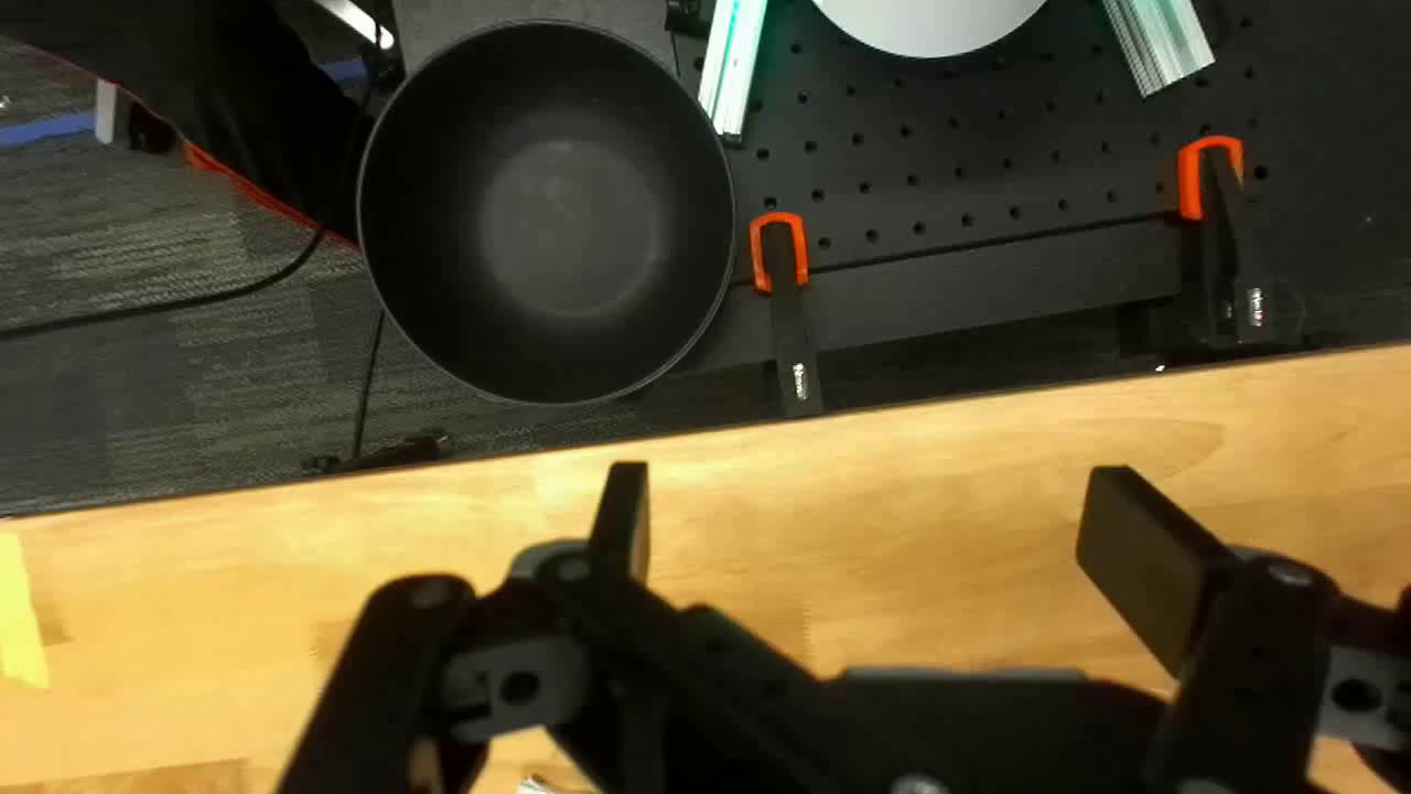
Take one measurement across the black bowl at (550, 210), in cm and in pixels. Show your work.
Real size ≈ 20.4 cm
Edges: (357, 212), (734, 212)
Size in pixels = 734 − 357 = 377 px
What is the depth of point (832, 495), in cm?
43.6
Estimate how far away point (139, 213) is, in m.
1.380
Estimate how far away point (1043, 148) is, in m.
0.499
